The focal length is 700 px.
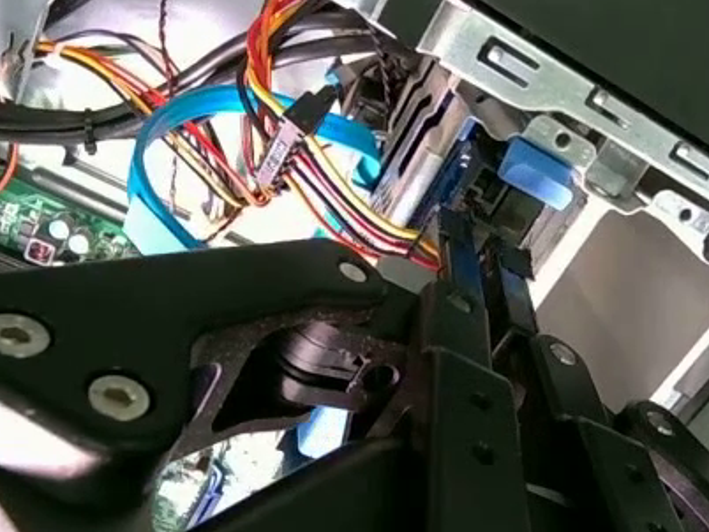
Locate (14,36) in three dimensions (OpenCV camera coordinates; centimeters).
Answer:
(-11.2, -7.6, 24.6)

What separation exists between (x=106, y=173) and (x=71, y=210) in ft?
0.07

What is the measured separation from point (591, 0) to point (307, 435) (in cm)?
12.5

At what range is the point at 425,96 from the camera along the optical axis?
228mm

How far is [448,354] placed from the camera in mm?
98

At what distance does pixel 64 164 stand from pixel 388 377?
251mm

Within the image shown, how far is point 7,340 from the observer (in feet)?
0.23

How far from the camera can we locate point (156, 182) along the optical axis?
31.8 cm

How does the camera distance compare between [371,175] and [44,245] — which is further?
[44,245]

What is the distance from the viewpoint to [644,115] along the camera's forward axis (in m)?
0.14

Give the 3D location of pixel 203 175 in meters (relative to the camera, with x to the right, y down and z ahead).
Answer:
(-0.051, -0.031, 0.247)

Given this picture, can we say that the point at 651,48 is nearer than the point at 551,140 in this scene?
Yes

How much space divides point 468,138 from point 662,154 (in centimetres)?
4.5

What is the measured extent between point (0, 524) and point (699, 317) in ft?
0.56

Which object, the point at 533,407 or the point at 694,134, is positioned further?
the point at 694,134

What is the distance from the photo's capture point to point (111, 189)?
325 millimetres

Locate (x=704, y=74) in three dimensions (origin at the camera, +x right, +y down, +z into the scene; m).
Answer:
(0.069, -0.038, 0.134)

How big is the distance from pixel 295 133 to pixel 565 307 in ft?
0.57

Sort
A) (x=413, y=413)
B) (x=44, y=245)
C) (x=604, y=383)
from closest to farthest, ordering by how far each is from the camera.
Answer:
(x=413, y=413)
(x=604, y=383)
(x=44, y=245)

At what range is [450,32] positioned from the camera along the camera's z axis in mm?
136

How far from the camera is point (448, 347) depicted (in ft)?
0.34

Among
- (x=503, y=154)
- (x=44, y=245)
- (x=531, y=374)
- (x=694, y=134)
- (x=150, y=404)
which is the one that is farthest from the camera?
(x=44, y=245)

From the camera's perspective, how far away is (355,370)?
112 mm
